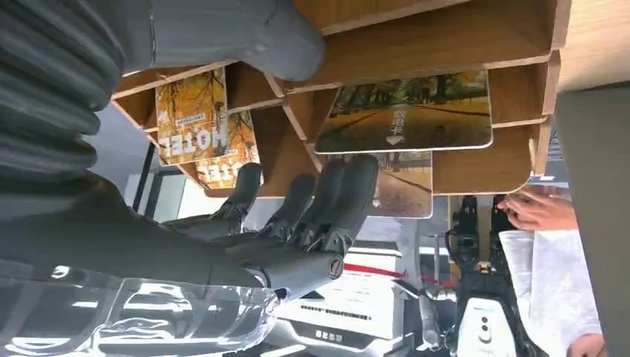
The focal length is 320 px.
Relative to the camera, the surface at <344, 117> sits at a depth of 115 millimetres.
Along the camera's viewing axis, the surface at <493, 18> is 112 millimetres out.
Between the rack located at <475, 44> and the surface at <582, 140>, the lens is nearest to the rack located at <475, 44>.
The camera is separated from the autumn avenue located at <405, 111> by 107 millimetres.
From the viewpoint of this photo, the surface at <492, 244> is 1805 millimetres away.
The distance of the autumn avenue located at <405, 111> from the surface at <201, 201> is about 3520 millimetres.
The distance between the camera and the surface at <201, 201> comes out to 3394 millimetres.
